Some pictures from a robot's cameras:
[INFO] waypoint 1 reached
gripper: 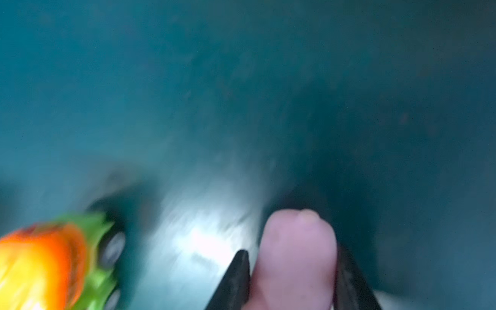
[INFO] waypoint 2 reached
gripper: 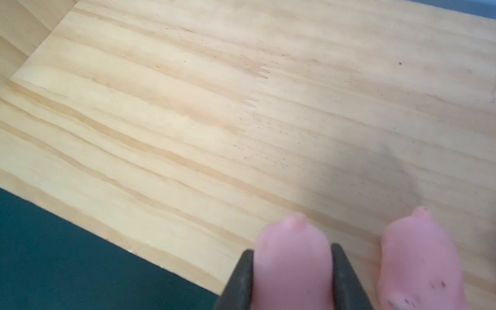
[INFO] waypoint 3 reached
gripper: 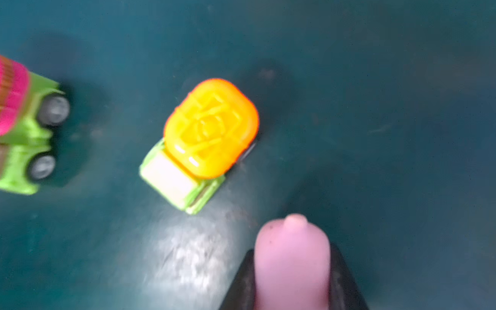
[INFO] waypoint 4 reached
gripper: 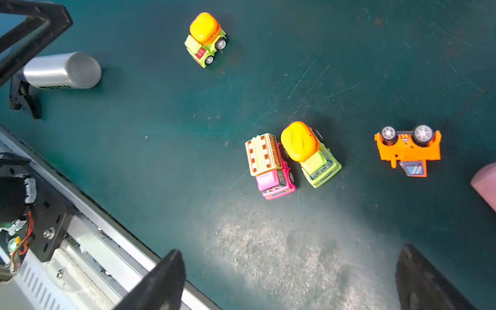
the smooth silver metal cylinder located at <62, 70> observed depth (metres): 0.366
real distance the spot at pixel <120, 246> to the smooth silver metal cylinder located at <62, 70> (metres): 0.229
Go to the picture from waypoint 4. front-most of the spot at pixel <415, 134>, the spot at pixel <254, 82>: spot at pixel <415, 134>
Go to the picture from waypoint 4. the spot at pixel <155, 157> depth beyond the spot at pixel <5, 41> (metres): 0.144
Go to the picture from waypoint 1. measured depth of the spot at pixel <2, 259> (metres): 0.099
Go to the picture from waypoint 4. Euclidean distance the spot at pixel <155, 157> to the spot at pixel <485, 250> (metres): 0.325
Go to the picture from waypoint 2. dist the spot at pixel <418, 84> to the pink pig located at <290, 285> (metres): 0.128
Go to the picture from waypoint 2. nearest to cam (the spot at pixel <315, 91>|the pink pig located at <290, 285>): pink pig located at <290, 285>
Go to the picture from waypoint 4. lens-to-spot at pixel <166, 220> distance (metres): 0.308
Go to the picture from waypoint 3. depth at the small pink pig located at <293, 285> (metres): 0.078
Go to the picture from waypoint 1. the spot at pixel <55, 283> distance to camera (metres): 0.102
